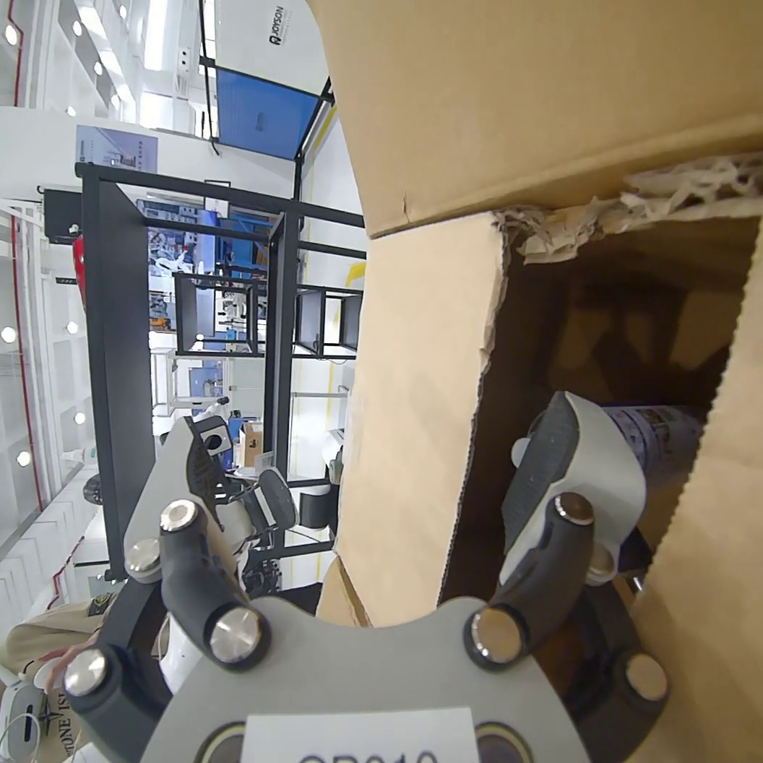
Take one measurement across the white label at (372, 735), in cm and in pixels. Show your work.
Real size ≈ 3.3 cm
Endpoints: (245, 735), (475, 735)
Size in pixels = 475 − 245 = 230 px
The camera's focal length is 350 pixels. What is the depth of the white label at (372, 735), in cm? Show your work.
Depth = focal length × real size / size in pixels = 350 × 3.3 / 230 = 5.0 cm
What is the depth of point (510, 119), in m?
0.09
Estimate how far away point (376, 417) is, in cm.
20.8
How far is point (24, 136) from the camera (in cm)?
275.7
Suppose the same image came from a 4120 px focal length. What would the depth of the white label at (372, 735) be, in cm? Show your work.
Depth = focal length × real size / size in pixels = 4120 × 3.3 / 230 = 59.1 cm
